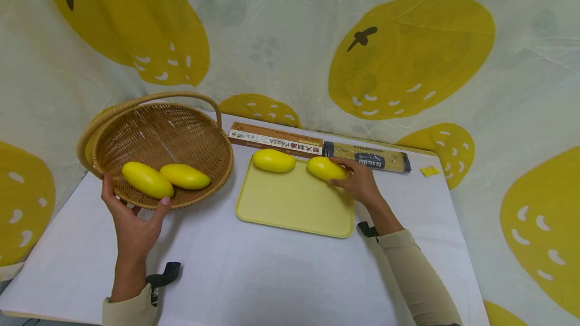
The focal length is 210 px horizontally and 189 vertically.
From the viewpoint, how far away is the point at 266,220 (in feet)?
1.701

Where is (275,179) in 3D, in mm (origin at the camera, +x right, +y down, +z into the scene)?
(-26, 52, 576)

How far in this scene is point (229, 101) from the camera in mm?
643

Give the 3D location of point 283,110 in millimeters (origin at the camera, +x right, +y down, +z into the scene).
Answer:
(-4, -175, 649)

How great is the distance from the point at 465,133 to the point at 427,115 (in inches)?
5.13

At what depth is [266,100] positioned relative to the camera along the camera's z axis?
0.613 meters

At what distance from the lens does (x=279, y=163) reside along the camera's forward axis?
1.899 feet

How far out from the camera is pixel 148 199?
0.479m

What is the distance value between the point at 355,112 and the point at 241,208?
1.427 feet

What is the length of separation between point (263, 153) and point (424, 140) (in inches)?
21.02

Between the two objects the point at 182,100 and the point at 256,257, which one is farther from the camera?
the point at 182,100

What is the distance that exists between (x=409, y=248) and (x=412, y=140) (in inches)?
17.13

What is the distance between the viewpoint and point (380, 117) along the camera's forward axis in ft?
2.035

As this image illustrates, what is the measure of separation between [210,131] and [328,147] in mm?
339

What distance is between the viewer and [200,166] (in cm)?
57.4

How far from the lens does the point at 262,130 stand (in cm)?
63.7

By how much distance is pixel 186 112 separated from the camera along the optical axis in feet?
1.815

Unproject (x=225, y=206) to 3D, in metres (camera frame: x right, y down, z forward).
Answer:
(-0.152, 0.124, 0.543)

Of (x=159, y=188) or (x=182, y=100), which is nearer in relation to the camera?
(x=159, y=188)

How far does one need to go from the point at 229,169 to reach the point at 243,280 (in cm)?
26.3

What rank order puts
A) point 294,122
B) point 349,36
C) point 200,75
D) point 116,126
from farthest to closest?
point 294,122 → point 200,75 → point 116,126 → point 349,36

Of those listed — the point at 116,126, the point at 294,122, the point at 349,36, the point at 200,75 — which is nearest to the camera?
the point at 349,36

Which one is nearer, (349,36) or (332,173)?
(349,36)
